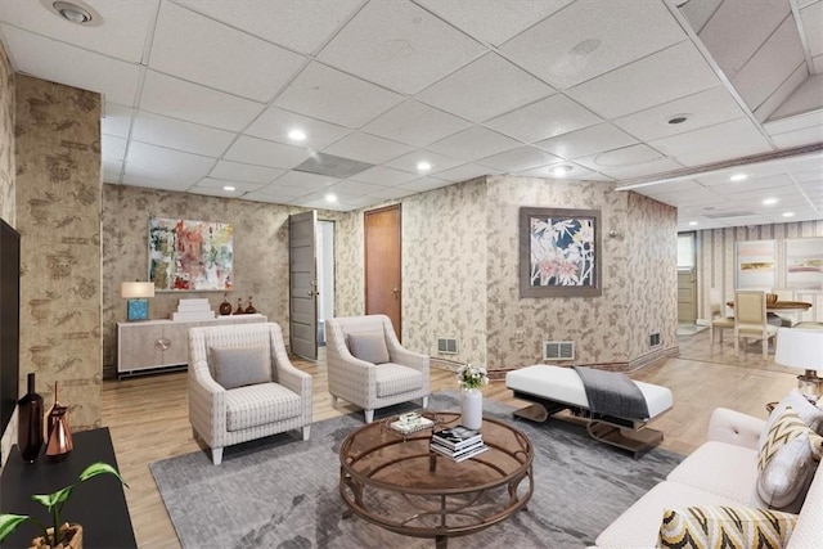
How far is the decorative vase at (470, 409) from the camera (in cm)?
260.4
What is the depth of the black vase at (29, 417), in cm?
174.5
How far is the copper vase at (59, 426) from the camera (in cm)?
178.4
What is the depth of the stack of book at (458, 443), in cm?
234.4
